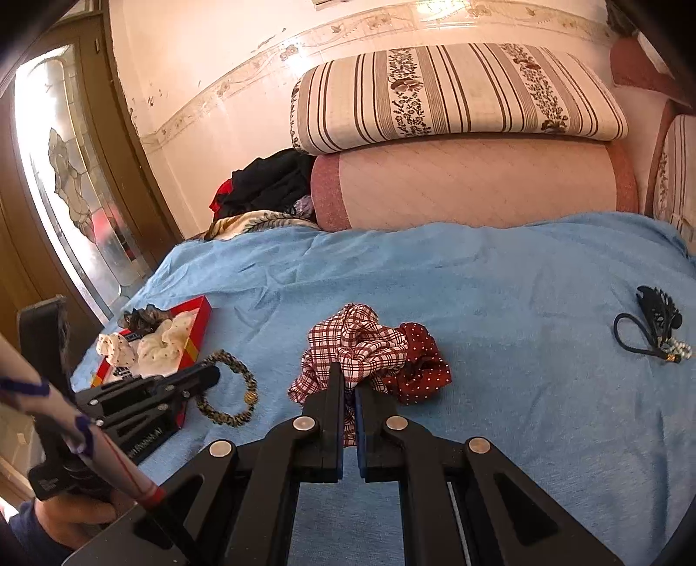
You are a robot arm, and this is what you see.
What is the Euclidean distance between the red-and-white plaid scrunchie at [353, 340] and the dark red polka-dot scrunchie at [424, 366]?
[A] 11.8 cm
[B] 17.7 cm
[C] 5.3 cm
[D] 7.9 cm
A

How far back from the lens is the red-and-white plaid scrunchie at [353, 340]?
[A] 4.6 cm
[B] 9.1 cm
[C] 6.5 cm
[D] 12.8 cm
D

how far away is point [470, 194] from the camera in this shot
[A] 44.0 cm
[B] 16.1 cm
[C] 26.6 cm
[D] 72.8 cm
A

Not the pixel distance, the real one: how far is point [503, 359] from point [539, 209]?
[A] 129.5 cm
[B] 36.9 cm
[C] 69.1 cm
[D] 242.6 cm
B

